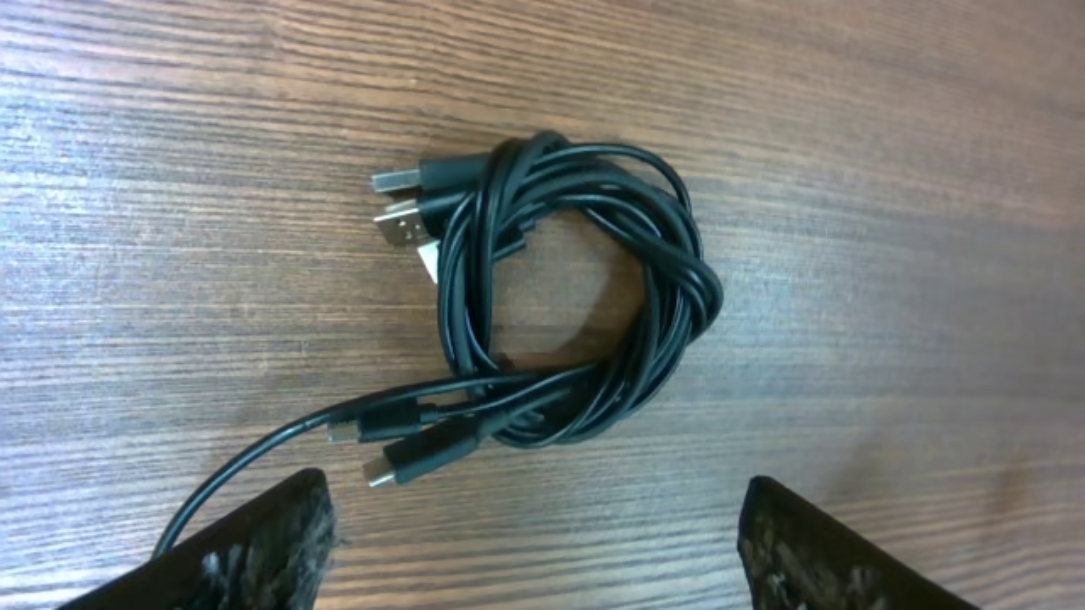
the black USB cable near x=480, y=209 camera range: 15 cm
